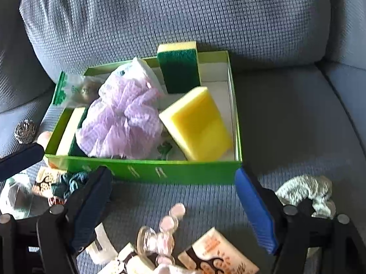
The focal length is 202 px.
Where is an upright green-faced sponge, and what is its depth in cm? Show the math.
Position in the image: (179, 65)
Opposite edges: (161, 69), (198, 66)
Size in pixels = sqrt((198 - 161)**2 + (69 - 66)**2) = 37 px
True size ~ 6.2 cm
Distance from the camera = focal length * true size / size in pixels = 202 * 6.2 / 37 = 33.8 cm
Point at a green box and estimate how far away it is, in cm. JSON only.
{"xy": [148, 170], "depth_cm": 22.9}
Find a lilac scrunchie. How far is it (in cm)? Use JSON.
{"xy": [121, 122], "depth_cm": 24.8}
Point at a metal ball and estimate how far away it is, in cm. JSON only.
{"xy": [25, 131], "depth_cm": 37.2}
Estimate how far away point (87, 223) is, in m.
0.074
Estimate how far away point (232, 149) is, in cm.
26.4
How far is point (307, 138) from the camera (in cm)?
26.5
